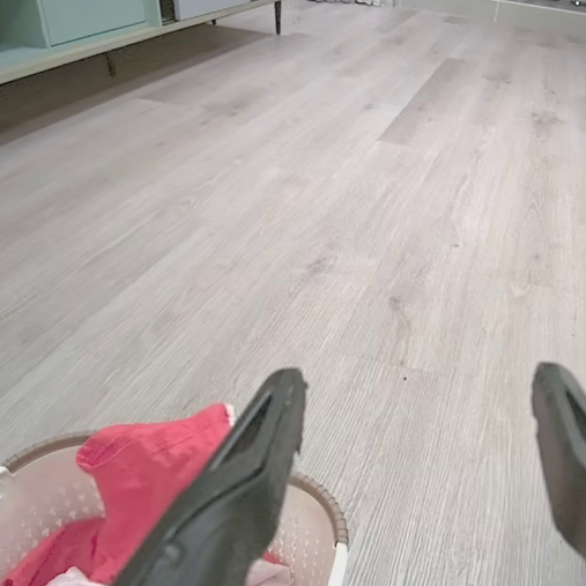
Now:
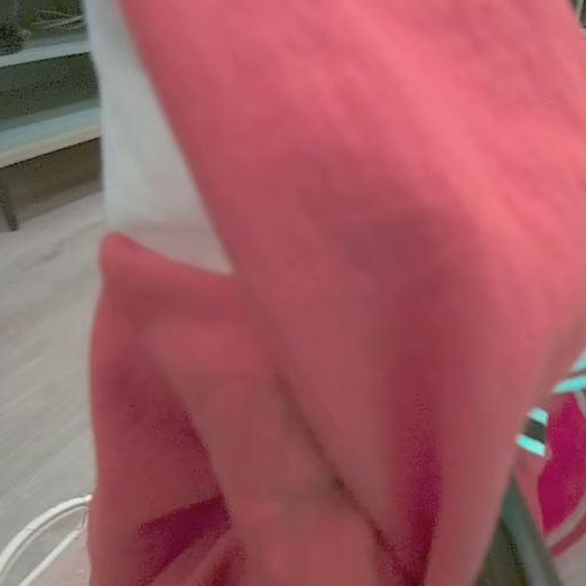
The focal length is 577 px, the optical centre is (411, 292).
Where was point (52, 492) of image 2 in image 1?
out of view
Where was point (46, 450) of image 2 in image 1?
out of view
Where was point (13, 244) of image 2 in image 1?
out of view
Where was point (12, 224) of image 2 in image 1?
out of view
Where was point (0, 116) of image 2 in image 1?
out of view
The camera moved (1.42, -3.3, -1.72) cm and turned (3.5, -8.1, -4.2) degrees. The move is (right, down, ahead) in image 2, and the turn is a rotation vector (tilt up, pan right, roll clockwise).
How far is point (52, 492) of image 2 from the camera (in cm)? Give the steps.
Same point in image 1: out of view, so can't triangulate
Estimated depth ≈ 71.3 cm
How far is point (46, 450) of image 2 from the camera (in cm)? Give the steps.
Same point in image 1: out of view, so can't triangulate
Estimated depth ≈ 77.2 cm
